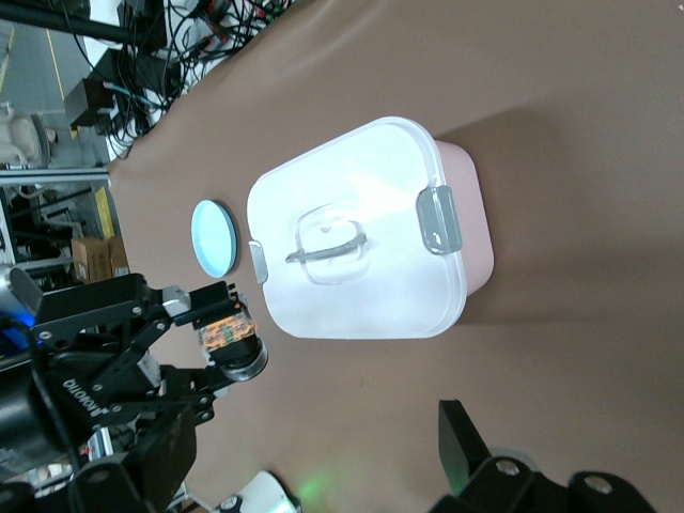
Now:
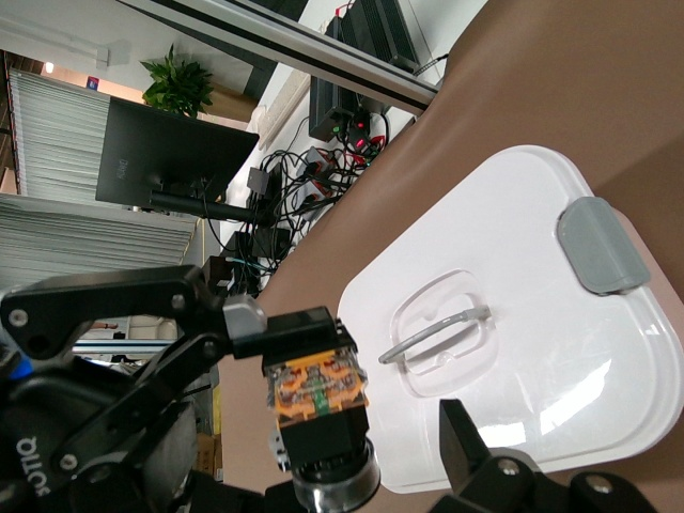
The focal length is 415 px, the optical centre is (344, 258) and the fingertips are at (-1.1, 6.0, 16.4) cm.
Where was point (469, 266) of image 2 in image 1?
[355, 203]
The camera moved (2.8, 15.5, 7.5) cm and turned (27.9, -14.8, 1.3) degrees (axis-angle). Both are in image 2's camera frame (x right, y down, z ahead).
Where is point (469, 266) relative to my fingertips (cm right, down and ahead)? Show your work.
In image 1: (355, 203)
Lens distortion: small
With the camera's turn undone = (355, 203) rotated by (-27.9, 14.8, -1.3) degrees = (473, 414)
Shift in y = 414 - 266 = 148 px
Pixels from centre = 414 - 258 = 156 px
Depth = (focal length * move down - pixels from centre * move ahead) / shift = (415 * 15.5 - 156 * 7.5) / 148 = (6432.5 - 1170) / 148 = 5262.5 / 148 = 35.6 cm
Right of the camera = (x - centre x) * depth / focal length = (469 - 344) * 35.6 / 415 = 10.7 cm
Down from the camera = (y - centre y) * depth / focal length = (266 - 258) * 35.6 / 415 = 0.7 cm
From the fingertips = (right, down, depth) - fingertips = (10.7, 0.7, 35.6) - (-1.1, 6.0, 16.4) = (11.8, -5.3, 19.2) cm
Would closing now pinch that exact spot? no
